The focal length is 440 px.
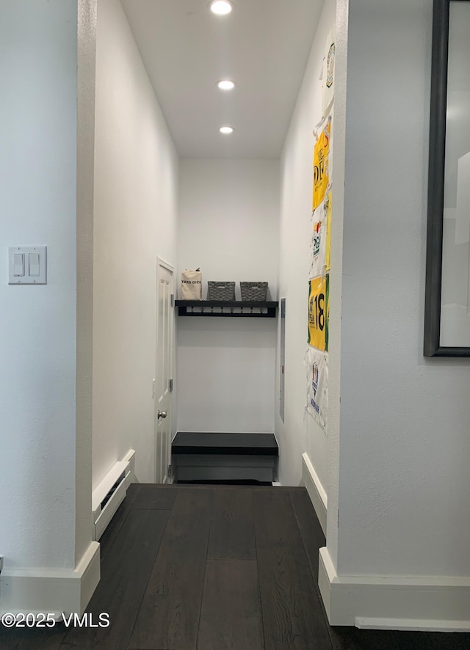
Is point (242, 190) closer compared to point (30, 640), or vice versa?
point (30, 640)

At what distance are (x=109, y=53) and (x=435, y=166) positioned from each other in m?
1.64

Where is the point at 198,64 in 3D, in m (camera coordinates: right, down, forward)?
(-0.23, -1.67, 2.83)

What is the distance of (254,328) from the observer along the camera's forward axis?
464 centimetres

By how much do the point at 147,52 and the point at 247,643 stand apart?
3012 millimetres

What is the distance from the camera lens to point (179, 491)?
2.24m

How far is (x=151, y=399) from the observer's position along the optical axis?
3143 millimetres

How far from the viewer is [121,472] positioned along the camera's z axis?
7.04 ft

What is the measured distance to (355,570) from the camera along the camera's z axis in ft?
4.33

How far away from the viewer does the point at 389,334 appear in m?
1.31

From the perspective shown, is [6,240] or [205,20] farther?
[205,20]

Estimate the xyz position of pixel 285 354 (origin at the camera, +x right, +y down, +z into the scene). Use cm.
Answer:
(42, 25, 371)

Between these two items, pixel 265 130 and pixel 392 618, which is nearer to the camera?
pixel 392 618

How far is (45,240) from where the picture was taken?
1313 millimetres

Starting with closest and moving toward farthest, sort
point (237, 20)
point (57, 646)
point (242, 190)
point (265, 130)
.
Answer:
1. point (57, 646)
2. point (237, 20)
3. point (265, 130)
4. point (242, 190)

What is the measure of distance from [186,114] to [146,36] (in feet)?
3.42

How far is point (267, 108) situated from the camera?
3.44 meters

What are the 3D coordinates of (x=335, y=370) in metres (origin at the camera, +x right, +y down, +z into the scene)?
(0.31, 0.14, 1.35)

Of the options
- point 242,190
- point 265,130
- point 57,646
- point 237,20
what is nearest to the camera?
point 57,646

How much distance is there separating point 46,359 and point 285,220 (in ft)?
9.68

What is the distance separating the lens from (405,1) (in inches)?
50.4

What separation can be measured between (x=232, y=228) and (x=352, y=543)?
12.3 feet

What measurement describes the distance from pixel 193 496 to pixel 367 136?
1759 millimetres
